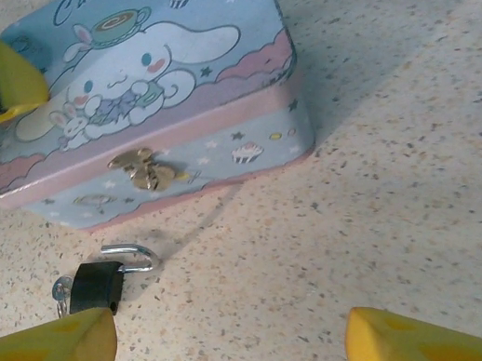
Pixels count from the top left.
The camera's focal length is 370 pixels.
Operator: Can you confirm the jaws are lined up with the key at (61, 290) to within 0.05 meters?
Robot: no
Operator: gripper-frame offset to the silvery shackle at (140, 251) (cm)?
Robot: You'd move 4.9 centimeters to the left, 4.9 centimeters down and 10.0 centimeters forward.
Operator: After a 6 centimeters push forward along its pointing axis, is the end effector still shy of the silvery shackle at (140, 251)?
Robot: yes
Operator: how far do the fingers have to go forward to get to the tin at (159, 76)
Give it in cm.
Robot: 10.8 centimeters forward.
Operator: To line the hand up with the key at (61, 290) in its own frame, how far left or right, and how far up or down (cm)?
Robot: The in-plane displacement from the gripper axis to the key at (61, 290) amounts to 10.4 centimeters to the left and 8.5 centimeters down.
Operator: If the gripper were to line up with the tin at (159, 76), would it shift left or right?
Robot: left
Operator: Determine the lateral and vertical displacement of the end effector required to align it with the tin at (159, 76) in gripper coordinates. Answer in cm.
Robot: To line the gripper up with the tin at (159, 76) in its own frame, it should move 3.2 centimeters to the left and 4.5 centimeters up.
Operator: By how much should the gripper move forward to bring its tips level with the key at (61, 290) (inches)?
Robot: 4.3 inches in the pointing direction.
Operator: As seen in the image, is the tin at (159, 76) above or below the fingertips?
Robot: In the image, the tin at (159, 76) is above the fingertips.
